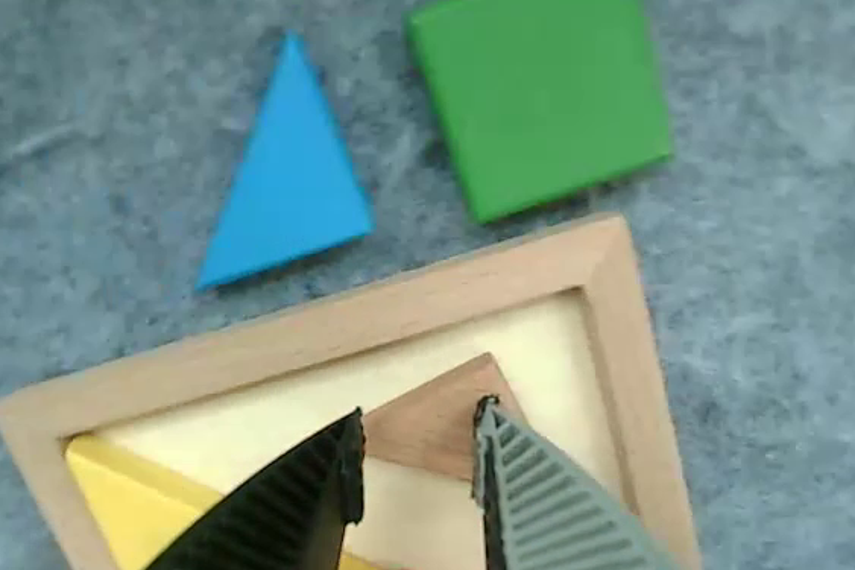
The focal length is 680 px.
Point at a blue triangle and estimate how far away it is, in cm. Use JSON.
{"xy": [287, 177], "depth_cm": 11.5}
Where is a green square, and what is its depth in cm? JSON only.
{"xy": [539, 85], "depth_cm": 10.9}
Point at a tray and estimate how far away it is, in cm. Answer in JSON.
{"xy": [310, 329], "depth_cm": 12.3}
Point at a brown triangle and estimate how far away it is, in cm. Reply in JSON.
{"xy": [442, 433], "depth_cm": 13.2}
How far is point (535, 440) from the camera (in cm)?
11.3
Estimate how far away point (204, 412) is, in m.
0.134
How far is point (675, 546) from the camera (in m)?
0.136
